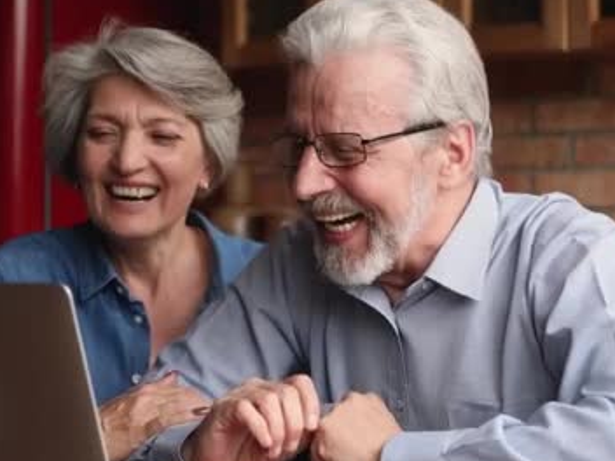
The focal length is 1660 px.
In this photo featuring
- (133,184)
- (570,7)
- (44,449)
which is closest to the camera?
(44,449)

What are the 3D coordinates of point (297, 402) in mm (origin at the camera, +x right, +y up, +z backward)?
(-10, -178, -1723)

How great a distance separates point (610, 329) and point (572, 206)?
0.89 feet

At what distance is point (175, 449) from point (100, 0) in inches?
91.2

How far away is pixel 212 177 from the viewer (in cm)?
270

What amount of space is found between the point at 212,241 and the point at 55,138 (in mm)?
312

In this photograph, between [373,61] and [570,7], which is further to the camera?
[570,7]

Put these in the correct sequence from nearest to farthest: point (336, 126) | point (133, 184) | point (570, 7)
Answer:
point (336, 126) → point (133, 184) → point (570, 7)

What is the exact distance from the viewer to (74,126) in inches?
104

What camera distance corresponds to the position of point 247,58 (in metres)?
4.08

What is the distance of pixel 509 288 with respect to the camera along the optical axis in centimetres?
195

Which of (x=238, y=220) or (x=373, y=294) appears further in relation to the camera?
(x=238, y=220)

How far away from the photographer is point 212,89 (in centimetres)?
259

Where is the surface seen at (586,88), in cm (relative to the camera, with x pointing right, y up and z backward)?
(66, 34, -396)

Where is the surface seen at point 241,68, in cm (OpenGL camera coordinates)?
(-16, 41, -418)

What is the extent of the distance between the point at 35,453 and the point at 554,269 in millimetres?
697

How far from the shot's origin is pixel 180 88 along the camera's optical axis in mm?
2559

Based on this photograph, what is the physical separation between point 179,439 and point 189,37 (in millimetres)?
2627

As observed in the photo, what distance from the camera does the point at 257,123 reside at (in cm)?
442

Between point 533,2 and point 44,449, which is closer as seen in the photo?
point 44,449

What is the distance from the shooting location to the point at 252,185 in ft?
14.5

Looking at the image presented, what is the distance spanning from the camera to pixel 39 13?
12.4ft

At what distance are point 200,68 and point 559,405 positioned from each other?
3.54 ft
